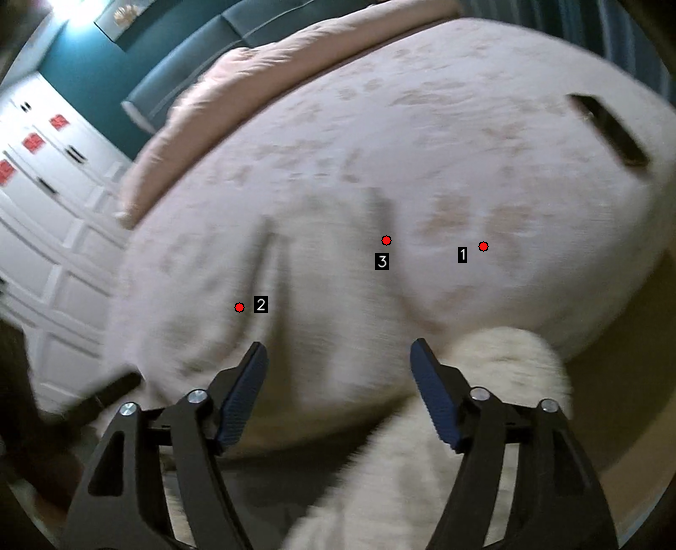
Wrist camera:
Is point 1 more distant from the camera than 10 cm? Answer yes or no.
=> yes
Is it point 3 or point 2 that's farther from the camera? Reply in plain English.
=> Point 2.
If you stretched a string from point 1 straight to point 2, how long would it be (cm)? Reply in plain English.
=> I get 27.9 cm.
